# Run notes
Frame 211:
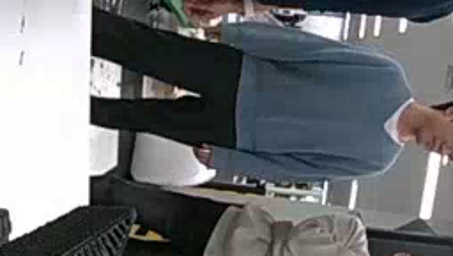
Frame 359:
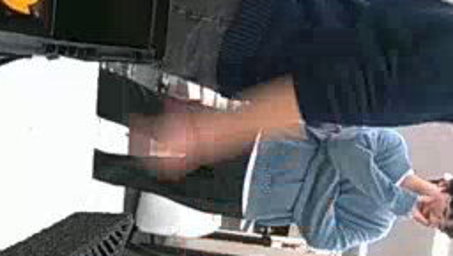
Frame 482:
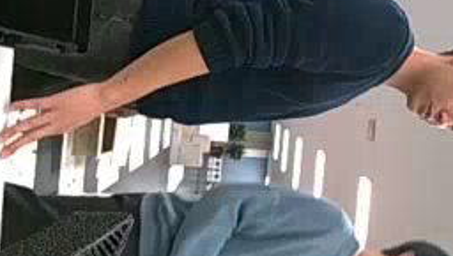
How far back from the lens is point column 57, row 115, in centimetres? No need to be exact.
approx. 67 cm
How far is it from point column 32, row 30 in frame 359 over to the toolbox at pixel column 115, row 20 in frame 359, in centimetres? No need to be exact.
approx. 9 cm
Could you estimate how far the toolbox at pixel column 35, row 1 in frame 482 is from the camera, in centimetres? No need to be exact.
approx. 50 cm
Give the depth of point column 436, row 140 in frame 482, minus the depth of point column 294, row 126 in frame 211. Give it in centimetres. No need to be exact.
164 cm
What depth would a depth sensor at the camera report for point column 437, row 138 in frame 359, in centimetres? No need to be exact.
approx. 451 cm
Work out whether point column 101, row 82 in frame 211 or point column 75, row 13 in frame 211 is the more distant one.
point column 101, row 82 in frame 211
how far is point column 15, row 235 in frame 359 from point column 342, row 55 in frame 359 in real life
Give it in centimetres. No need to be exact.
approx. 63 cm
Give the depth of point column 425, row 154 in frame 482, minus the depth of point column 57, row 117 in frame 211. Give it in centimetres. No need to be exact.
252 cm
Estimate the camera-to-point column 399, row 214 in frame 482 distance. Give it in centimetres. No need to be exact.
approx. 345 cm
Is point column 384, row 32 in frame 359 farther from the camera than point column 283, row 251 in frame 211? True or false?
false
